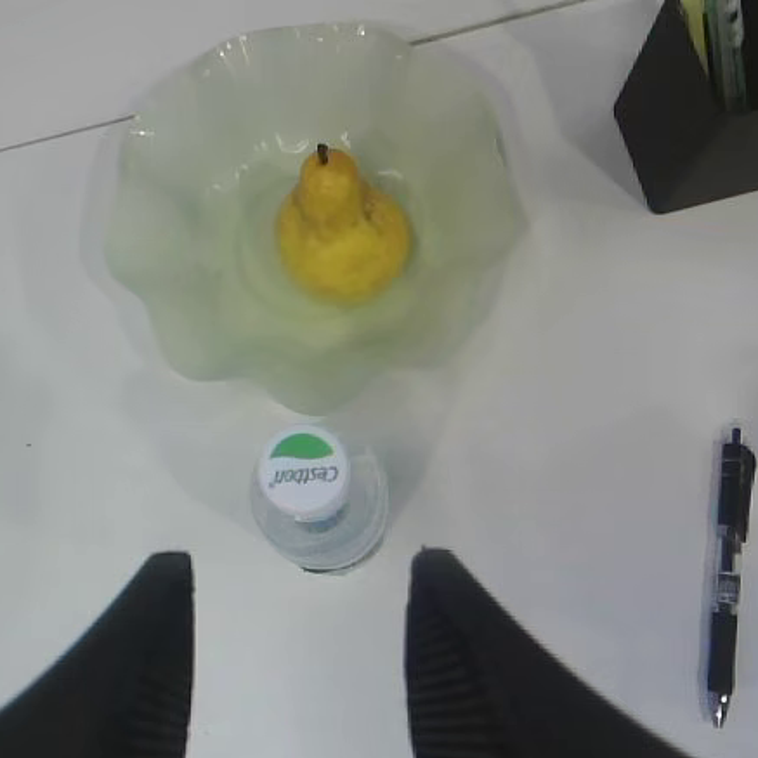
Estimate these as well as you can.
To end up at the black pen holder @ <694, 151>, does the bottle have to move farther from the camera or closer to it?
farther

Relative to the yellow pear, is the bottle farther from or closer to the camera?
closer

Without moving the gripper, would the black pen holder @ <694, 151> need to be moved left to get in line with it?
Yes.

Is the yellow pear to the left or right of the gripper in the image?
right

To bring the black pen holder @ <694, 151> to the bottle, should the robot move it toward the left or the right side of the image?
left

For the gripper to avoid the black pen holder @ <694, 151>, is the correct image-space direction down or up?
down

